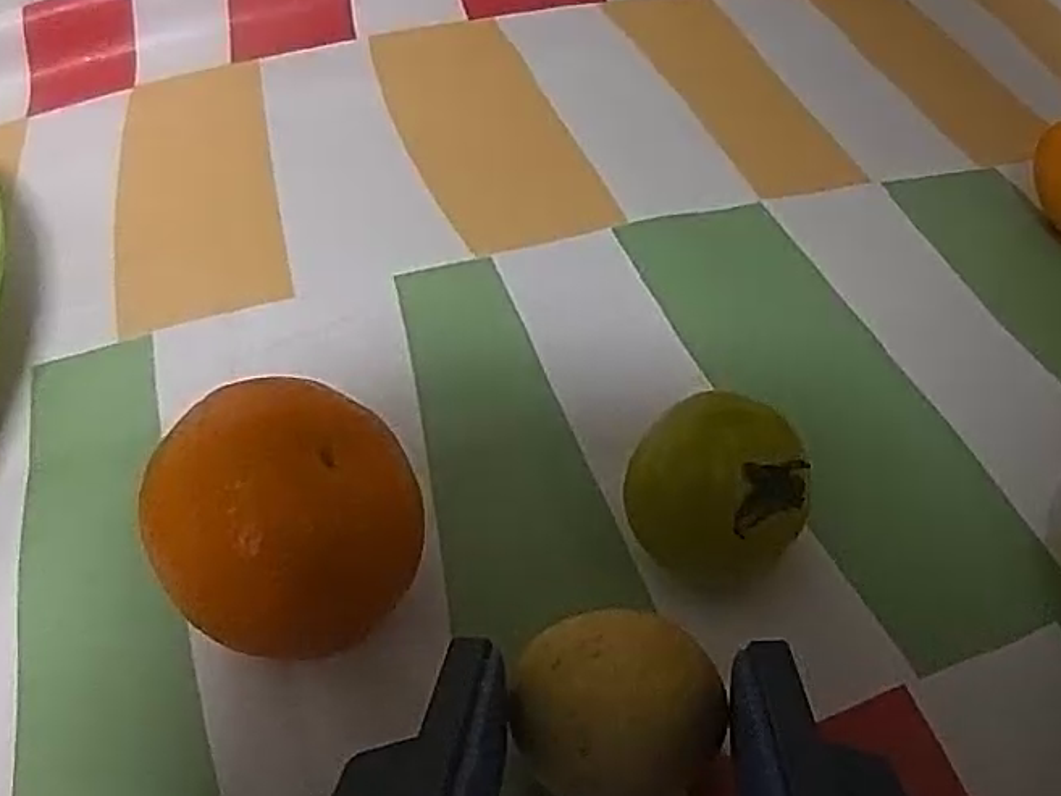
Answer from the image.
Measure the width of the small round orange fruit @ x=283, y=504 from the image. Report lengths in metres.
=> The physical width of the small round orange fruit @ x=283, y=504 comes out to 0.038 m.
